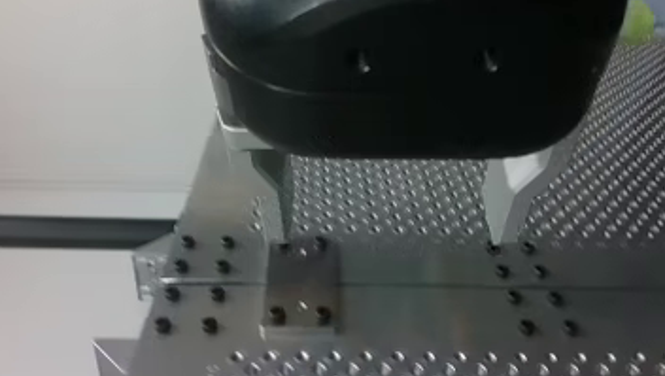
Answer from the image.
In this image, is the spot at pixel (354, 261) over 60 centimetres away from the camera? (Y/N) N
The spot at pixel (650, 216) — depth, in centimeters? I'd say 52 centimetres.
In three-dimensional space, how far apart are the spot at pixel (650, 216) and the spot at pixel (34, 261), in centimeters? About 144 centimetres, straight-line.
